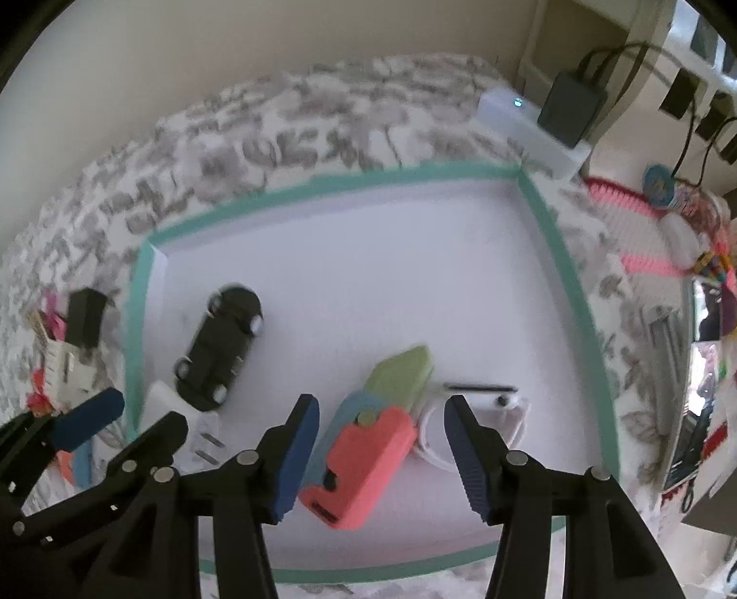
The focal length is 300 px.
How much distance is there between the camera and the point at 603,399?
0.124 meters

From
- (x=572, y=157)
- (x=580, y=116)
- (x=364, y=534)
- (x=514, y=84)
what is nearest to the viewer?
(x=364, y=534)

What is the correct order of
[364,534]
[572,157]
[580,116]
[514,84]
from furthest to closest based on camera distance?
1. [514,84]
2. [572,157]
3. [580,116]
4. [364,534]

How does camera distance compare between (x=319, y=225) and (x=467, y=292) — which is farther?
(x=319, y=225)

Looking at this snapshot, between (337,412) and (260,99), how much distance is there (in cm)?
34.7

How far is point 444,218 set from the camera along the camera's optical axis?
19.4 cm

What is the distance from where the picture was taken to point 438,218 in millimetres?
194

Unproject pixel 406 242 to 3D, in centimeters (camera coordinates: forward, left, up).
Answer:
(18.9, -2.4, 3.7)

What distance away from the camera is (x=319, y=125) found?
9.64 inches

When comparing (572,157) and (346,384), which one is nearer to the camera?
(346,384)

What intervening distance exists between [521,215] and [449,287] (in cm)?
8.5

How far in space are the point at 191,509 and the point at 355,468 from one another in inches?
3.19

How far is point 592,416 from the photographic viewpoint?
0.132 m

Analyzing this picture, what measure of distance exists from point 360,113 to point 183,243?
0.646 feet

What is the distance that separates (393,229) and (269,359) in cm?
11.4

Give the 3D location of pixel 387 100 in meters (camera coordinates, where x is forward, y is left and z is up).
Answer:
(0.257, -0.017, 0.207)

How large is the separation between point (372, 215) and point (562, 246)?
0.418ft

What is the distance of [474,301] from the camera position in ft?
0.566

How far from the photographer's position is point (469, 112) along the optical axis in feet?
0.812

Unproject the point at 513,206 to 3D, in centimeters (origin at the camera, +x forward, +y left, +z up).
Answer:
(19.6, -10.7, 7.2)

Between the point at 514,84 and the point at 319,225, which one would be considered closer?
the point at 319,225

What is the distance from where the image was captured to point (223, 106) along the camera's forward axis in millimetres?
285

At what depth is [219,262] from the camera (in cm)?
19.3
